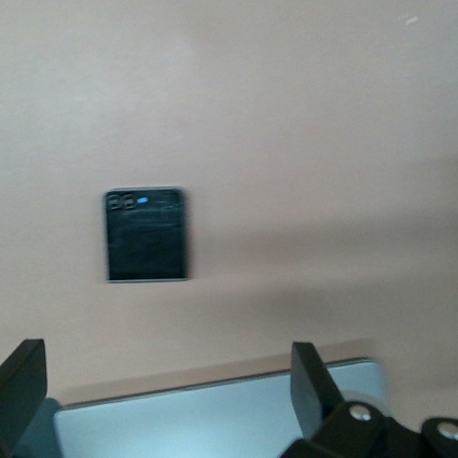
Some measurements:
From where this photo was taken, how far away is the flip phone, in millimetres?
About 369 mm.
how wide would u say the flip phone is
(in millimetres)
Something like 73 mm.
